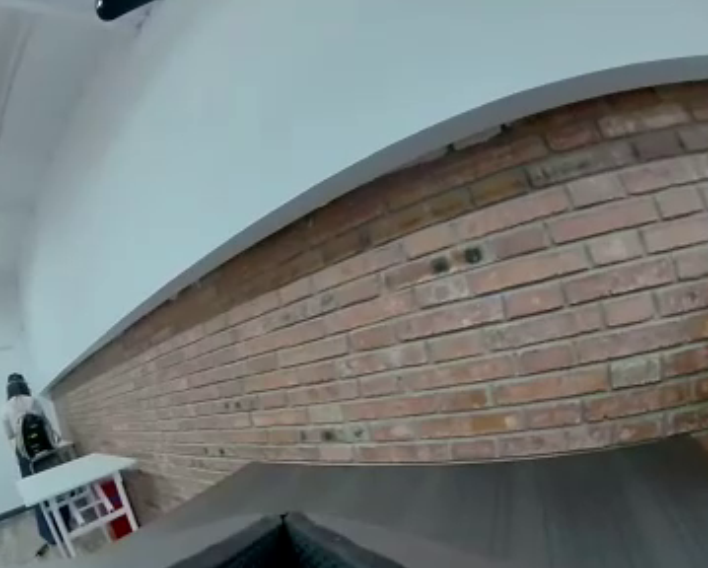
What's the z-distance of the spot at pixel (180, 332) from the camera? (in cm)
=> 102.6 cm.
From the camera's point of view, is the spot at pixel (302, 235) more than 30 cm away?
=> Yes.
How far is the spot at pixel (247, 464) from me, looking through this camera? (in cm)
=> 82.3 cm.
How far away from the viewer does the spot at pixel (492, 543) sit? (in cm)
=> 32.0 cm.
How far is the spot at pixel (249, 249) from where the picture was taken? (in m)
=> 0.881 m.
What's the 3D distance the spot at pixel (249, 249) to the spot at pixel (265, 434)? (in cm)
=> 59.0 cm.
